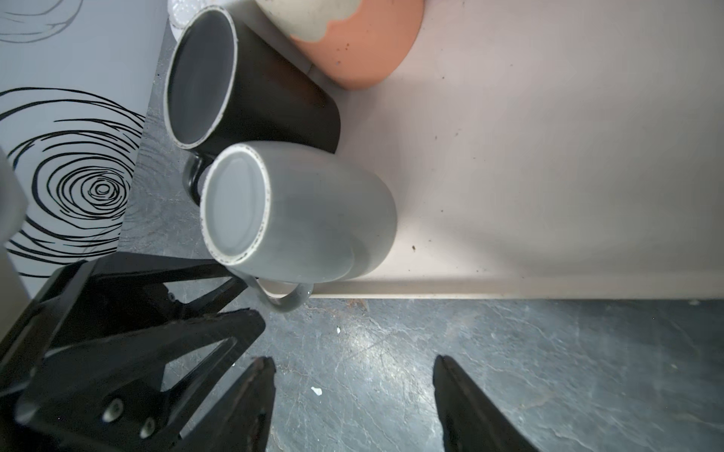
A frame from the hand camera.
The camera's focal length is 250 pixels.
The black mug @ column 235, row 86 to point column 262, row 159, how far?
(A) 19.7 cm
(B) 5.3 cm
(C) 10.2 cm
(B)

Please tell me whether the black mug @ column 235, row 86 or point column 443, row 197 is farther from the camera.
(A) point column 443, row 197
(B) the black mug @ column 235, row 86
(A)

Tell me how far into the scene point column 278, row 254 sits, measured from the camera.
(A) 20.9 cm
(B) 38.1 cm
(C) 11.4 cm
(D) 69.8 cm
(C)

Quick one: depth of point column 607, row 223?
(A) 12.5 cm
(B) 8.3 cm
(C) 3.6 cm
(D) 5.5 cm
(A)

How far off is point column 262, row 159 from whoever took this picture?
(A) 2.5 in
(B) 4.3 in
(B)

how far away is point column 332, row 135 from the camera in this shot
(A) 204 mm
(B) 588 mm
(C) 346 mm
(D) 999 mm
(A)

